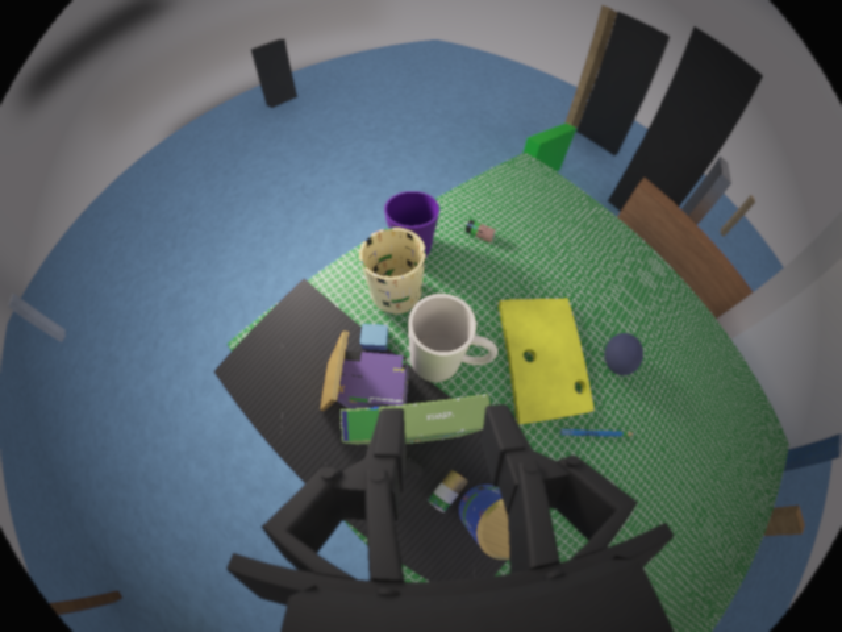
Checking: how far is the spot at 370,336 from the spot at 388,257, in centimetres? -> 12
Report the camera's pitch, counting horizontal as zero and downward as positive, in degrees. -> 64
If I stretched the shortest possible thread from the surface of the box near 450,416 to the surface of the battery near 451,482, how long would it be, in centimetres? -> 4
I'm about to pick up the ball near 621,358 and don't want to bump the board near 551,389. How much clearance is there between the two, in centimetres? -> 4
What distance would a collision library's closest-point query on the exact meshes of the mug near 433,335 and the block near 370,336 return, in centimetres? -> 3
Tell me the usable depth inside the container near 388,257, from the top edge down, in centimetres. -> 9
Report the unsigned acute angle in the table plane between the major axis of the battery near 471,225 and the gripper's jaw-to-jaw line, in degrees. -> 29
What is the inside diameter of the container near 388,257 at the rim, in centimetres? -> 8
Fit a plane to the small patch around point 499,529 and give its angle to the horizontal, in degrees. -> 0
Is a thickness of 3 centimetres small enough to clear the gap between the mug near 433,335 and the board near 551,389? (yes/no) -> yes
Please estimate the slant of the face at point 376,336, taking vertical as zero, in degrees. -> 90
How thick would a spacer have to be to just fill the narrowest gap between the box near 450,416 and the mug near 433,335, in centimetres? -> 5
